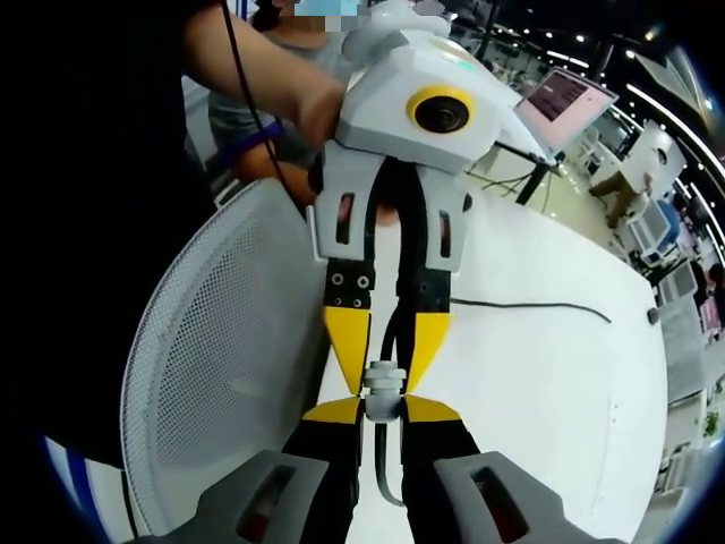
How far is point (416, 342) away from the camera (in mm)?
118

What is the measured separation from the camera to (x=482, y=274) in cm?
37.3

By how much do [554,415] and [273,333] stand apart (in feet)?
1.462

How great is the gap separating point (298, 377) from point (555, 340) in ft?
1.395

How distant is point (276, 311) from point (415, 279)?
19.9 cm

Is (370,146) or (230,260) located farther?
(230,260)

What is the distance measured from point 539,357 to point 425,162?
0.368 metres

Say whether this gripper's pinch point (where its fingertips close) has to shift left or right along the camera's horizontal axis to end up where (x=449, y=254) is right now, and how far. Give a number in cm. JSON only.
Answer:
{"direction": "right", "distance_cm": 3.7}

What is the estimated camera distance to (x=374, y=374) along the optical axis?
0.113 meters

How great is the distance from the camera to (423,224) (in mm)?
123

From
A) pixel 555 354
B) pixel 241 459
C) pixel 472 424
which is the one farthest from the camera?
pixel 555 354

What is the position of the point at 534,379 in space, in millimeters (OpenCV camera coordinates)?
(254, 154, 293)

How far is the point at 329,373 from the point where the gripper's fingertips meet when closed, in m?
0.168

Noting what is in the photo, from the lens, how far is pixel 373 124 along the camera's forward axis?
0.085m

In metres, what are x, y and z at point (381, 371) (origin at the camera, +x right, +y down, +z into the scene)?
(0.004, 0.045, 0.114)

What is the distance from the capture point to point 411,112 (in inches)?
3.02

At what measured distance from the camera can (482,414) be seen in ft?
0.869

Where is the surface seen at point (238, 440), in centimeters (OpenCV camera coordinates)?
(-15.6, 18.4, 19.9)

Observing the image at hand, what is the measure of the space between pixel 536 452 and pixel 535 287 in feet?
0.976

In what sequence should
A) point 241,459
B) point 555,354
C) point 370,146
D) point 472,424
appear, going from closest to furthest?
point 370,146, point 241,459, point 472,424, point 555,354

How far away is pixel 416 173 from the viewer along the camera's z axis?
4.77 inches

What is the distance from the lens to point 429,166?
0.388ft

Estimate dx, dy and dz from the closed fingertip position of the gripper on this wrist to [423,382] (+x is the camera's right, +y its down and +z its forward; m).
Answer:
(0.060, 0.067, 0.156)

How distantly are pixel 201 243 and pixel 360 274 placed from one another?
160 millimetres

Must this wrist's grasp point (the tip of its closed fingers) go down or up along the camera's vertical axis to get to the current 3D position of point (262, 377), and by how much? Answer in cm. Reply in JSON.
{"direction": "down", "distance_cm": 5.2}

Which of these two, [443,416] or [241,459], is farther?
[241,459]

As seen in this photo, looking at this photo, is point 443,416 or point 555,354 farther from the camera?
point 555,354
